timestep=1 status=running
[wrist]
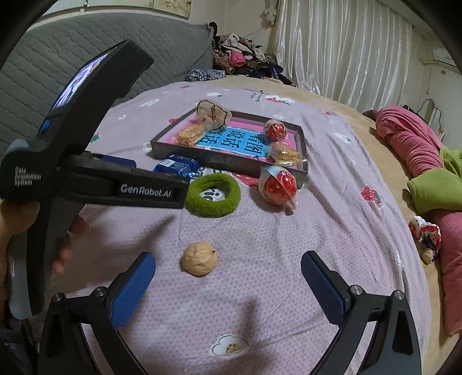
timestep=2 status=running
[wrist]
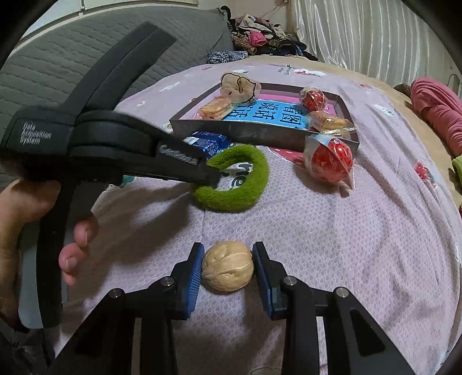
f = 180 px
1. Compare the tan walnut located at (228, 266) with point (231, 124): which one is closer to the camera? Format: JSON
{"estimate": "tan walnut located at (228, 266)"}
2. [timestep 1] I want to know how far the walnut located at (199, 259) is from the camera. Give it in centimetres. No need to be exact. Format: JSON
{"estimate_cm": 16}
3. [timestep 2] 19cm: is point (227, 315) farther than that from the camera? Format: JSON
{"estimate": false}
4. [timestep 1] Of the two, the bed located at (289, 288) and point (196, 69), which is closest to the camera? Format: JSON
{"estimate": "bed located at (289, 288)"}
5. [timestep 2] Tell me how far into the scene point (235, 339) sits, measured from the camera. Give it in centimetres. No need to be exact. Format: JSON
{"estimate_cm": 9}
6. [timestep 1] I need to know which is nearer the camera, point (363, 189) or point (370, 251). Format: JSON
{"estimate": "point (370, 251)"}
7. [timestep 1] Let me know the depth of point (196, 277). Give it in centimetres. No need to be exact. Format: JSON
{"estimate_cm": 16}
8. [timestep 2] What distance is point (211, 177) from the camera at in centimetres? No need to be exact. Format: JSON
{"estimate_cm": 17}
